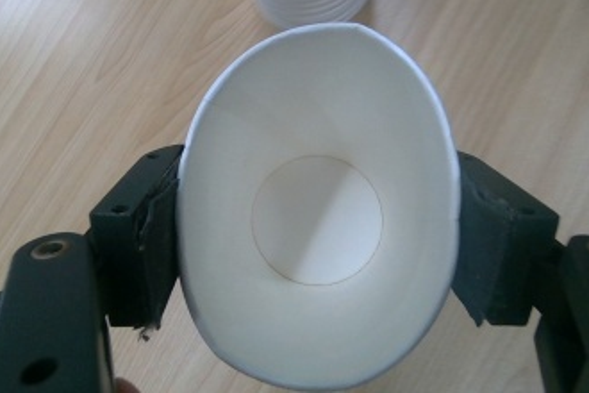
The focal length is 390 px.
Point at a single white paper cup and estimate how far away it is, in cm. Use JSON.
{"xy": [318, 233], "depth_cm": 14.4}
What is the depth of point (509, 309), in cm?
7.7
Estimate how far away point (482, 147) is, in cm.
19.7
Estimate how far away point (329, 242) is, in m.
0.143
